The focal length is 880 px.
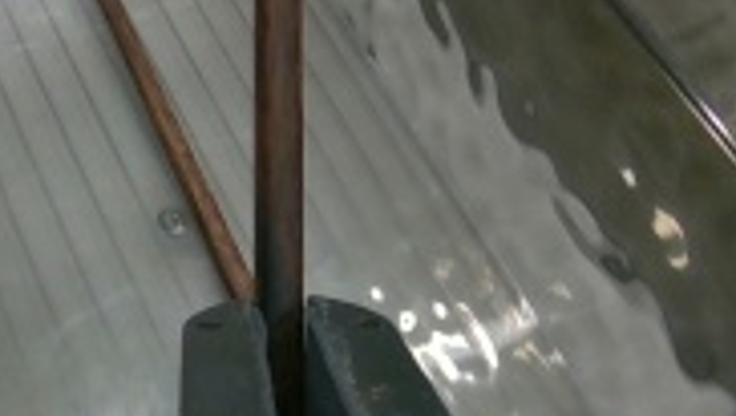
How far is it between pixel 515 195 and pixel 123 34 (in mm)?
112

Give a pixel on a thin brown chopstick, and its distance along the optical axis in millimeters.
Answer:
(281, 70), 91 millimeters

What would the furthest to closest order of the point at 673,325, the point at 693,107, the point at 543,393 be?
the point at 543,393, the point at 673,325, the point at 693,107

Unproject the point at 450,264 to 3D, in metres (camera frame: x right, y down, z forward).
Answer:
(0.020, 0.015, 0.230)

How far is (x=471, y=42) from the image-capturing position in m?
0.222

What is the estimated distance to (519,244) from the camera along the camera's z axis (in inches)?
9.03

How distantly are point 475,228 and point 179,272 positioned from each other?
0.079 metres

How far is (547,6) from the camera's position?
19.4cm

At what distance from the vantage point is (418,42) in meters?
0.242

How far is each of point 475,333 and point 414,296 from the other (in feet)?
0.056

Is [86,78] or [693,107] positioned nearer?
[693,107]

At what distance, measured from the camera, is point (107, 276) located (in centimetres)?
20.1

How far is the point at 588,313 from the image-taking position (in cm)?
21.7

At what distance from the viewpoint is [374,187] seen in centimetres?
23.6

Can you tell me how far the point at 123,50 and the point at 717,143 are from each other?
14.7cm

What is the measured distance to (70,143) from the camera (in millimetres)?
218

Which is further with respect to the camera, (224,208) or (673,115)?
(224,208)

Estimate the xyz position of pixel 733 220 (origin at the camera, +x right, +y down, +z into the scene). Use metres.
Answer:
(0.064, 0.003, 0.170)
